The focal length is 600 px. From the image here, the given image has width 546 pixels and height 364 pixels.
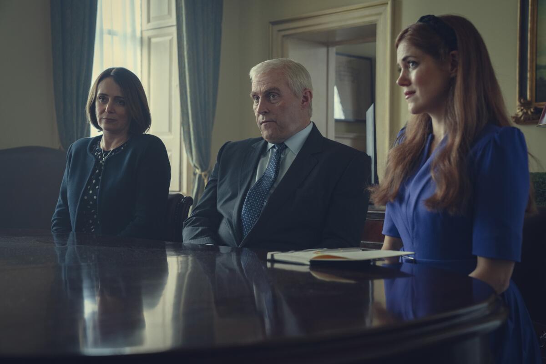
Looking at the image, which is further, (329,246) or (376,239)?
(376,239)

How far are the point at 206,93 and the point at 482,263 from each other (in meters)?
4.55

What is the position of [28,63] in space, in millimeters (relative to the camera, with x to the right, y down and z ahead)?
(-1832, -886, 4523)

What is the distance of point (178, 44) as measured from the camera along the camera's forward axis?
5613 millimetres

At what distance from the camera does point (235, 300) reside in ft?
3.12

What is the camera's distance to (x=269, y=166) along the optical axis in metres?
2.48

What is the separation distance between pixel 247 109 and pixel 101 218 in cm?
375

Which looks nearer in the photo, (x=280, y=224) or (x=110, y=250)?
(x=110, y=250)

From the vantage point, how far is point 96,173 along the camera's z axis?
2.77m

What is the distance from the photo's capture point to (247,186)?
8.14ft

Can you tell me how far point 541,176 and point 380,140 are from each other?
2005mm

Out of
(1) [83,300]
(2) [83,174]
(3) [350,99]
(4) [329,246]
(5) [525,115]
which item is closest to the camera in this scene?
(1) [83,300]

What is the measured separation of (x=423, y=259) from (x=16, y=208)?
113 inches

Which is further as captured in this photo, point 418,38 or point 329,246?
point 329,246

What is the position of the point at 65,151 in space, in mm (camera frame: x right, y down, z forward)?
(-1484, -220, 4316)

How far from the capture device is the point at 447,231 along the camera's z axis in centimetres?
162

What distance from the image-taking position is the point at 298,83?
2.64 meters

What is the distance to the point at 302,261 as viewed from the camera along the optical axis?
4.54 feet

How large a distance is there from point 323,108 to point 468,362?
5.59 m

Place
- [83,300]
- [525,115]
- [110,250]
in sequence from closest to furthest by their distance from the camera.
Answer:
[83,300] → [110,250] → [525,115]

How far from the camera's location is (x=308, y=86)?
269 cm

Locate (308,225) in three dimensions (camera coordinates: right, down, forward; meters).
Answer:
(0.13, 0.17, 2.28)

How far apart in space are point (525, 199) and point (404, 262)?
1.15 ft
